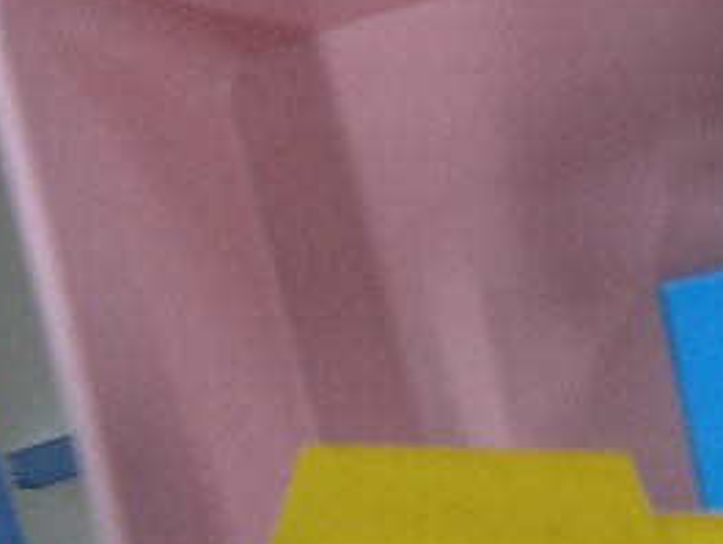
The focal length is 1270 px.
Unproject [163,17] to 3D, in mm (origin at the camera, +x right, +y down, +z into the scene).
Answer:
(-38, -49, 249)

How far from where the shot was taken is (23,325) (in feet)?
1.021

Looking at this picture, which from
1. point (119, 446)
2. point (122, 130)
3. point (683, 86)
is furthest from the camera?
point (683, 86)

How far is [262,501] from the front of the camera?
25.4cm

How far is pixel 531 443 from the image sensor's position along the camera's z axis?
0.944 feet

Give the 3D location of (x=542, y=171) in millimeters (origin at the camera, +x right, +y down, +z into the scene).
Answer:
(41, -23, 283)

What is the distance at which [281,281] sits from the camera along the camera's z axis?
295 millimetres

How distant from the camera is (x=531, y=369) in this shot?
0.941ft

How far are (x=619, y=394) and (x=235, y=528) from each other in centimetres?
9.5

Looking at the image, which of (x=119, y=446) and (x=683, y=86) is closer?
(x=119, y=446)

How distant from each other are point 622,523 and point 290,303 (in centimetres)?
16.5

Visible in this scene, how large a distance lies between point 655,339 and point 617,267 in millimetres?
18

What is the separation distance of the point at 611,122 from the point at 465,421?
0.075m

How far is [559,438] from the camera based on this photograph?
287 millimetres

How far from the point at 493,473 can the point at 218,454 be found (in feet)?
0.335

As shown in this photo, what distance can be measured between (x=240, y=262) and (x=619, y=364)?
0.087m

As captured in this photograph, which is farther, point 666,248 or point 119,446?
point 666,248

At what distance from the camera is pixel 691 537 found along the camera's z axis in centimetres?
14.3

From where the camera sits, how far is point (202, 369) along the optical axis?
0.802 feet

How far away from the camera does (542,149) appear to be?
0.283 metres

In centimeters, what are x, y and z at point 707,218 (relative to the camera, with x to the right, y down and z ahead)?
(7.7, -1.2, 27.7)

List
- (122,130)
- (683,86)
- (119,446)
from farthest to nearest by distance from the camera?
(683,86)
(122,130)
(119,446)
